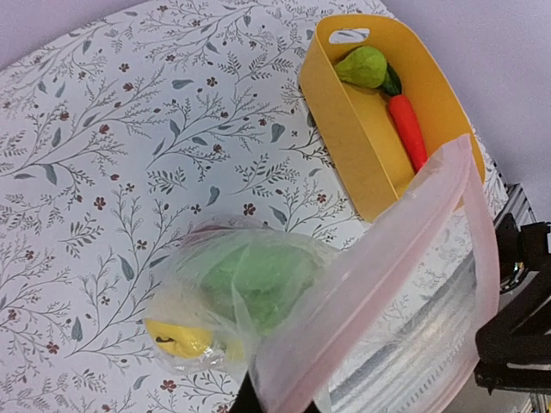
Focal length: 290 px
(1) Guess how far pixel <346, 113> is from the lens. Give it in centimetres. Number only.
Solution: 33.5
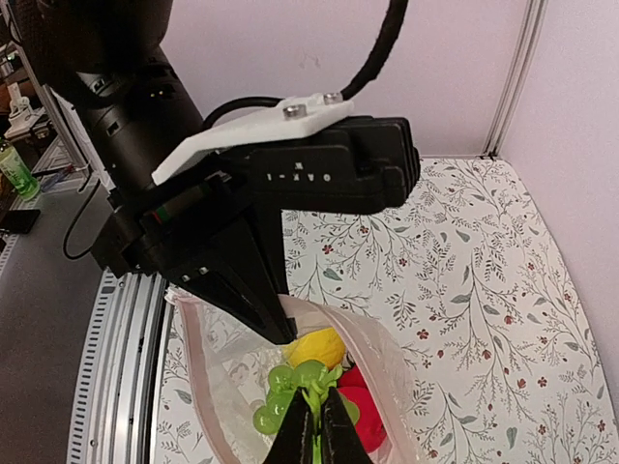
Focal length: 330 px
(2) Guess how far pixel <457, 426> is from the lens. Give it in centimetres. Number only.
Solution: 35.4
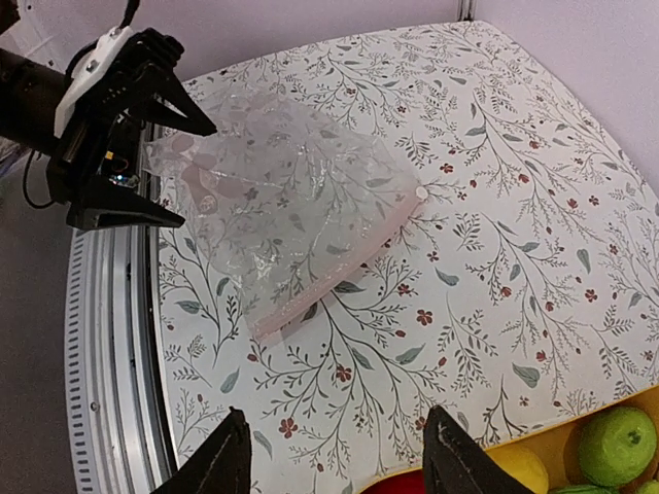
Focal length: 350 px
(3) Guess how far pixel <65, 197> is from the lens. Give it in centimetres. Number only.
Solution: 18.7
